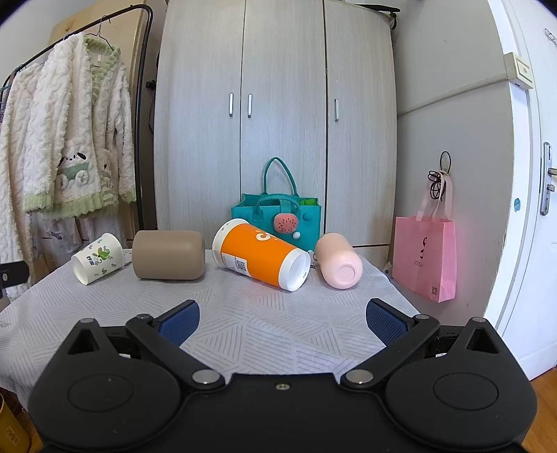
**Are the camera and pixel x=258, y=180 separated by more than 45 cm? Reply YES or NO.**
YES

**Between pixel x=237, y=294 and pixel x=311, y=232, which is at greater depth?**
Pixel x=311, y=232 is more distant.

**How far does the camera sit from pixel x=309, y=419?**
4.4 cm or so.

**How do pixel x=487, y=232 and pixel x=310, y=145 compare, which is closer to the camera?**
Pixel x=487, y=232 is in front.

